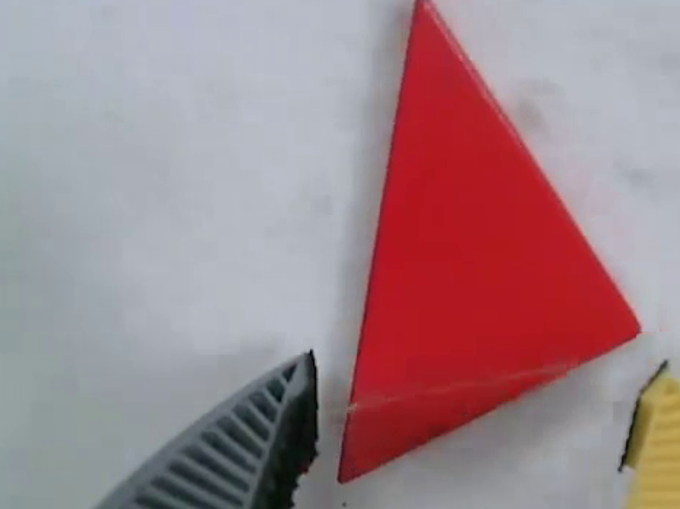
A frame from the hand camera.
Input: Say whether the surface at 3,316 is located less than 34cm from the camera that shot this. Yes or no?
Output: Yes.
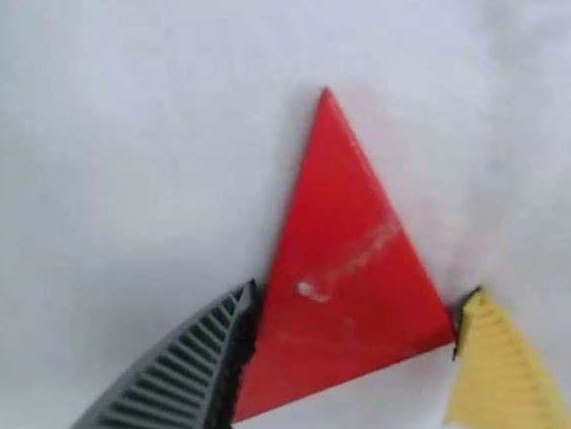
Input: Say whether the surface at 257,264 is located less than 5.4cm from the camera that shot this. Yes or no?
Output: No.
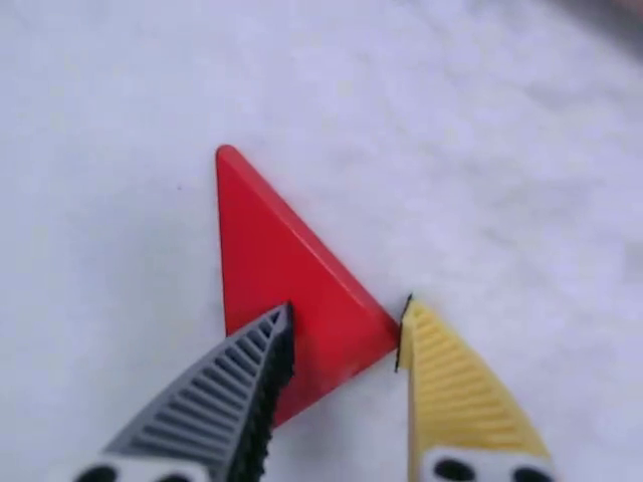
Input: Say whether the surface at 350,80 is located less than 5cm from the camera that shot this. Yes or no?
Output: No.
